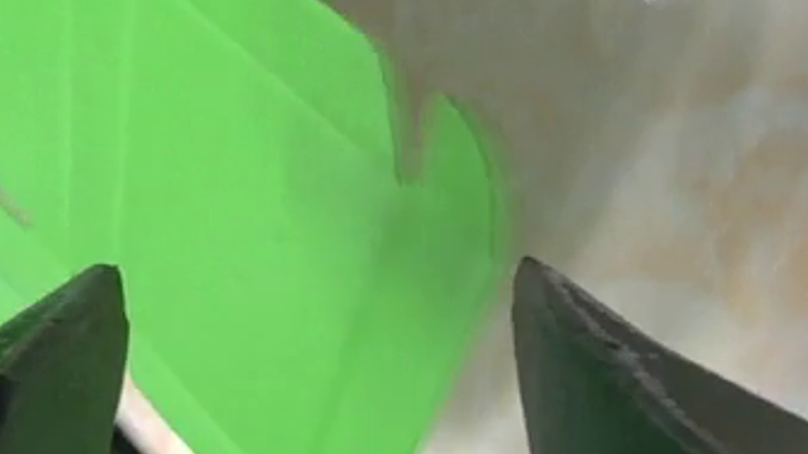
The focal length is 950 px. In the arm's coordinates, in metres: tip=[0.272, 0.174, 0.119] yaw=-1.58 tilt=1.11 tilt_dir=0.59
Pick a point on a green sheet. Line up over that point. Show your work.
Green sheet: at (128, 128)
Going straight down, the gripper lands at: (443, 266)
Error right in the picture ≈ -0.087 m
Error up in the picture ≈ 0.024 m
Picture right, in the arm's axes = (cos(yaw), sin(yaw)) = (cos(-1.58), sin(-1.58)) = (-0.009, -1.000)
Picture up, in the arm's axes = (-sin(yaw), cos(yaw)) = (1.000, -0.009)
Move = error right × picture right + error up × picture up = -0.087 × (-0.009, -1.000) + 0.024 × (1.000, -0.009) = (0.025, 0.087) m
New position = tip + move = (0.272, 0.174) + (0.025, 0.087) = (0.297, 0.261) m
Distance to move = √(0.025² + 0.087²) = 0.091 m
Lined up to begin with (within 0.02 m)? 0.091 ≥ 0.02, so no
